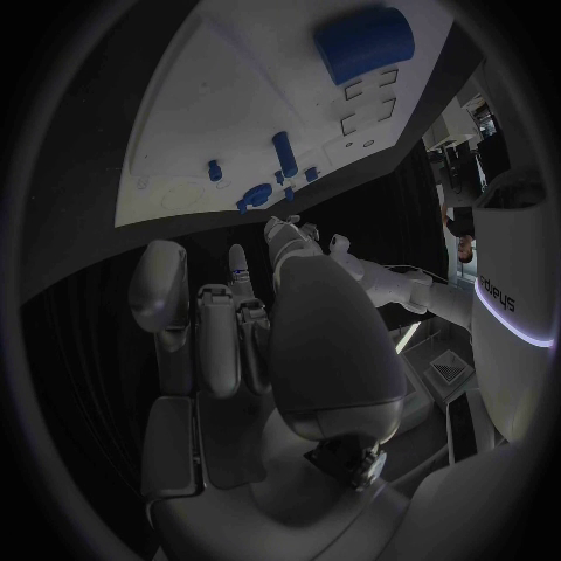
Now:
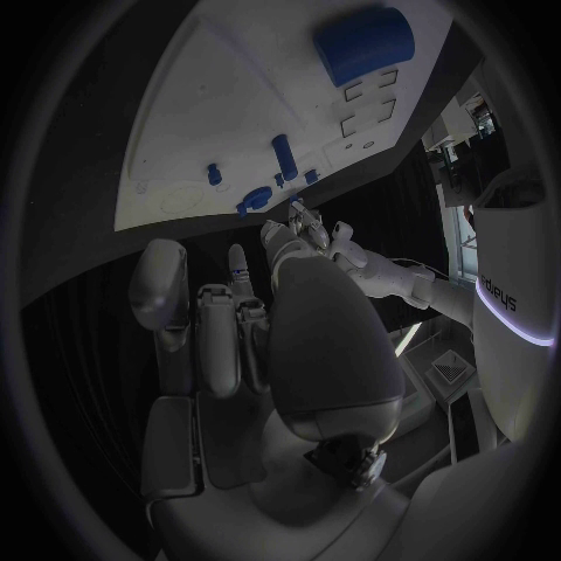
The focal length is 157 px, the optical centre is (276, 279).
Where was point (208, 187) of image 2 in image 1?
[209, 183]
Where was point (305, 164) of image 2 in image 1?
[306, 161]
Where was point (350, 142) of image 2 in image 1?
[350, 140]
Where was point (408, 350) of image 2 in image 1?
[407, 349]
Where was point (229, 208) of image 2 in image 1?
[229, 205]
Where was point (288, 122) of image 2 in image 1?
[288, 119]
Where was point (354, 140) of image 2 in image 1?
[354, 139]
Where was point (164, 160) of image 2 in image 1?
[165, 156]
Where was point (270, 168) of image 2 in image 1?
[270, 165]
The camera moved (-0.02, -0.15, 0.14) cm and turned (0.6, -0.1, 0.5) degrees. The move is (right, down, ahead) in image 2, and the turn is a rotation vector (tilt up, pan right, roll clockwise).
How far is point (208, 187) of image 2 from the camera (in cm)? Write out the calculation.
In image 1: (209, 183)
Lens distortion: too large to triangulate
Estimated depth ~ 19.7 cm
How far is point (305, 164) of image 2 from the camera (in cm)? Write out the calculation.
In image 1: (306, 161)
Lens distortion: too large to triangulate
Estimated depth ~ 23.9 cm
